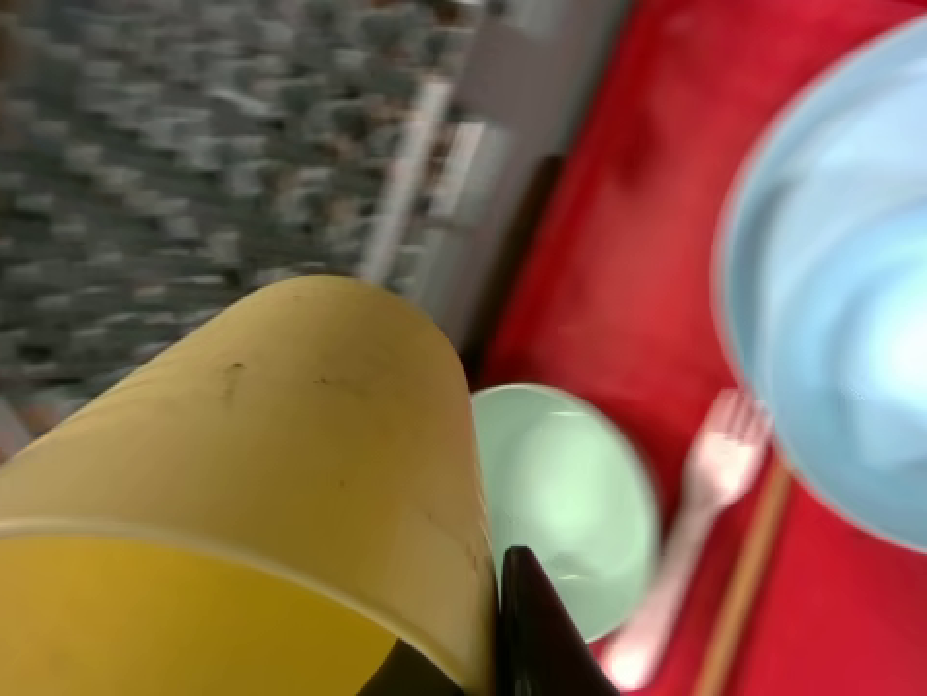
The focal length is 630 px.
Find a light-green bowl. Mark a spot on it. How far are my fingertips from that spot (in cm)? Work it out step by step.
Where the fingertips would meet: at (488, 576), depth ≈ 9.5 cm
Light-green bowl: at (570, 498), depth ≈ 31.9 cm
Forward = object depth - fingertip depth = 31.9 - 9.5 = 22.4 cm
Right of the fingertips ≈ 4.1 cm
Down from the fingertips ≈ 4.3 cm
Total distance = √(forward² + right² + down²) = √(22.4² + 4.1² + 4.3²) = 23.2 cm
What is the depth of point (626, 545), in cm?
29.9
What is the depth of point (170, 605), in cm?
11.2
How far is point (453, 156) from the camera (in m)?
0.267
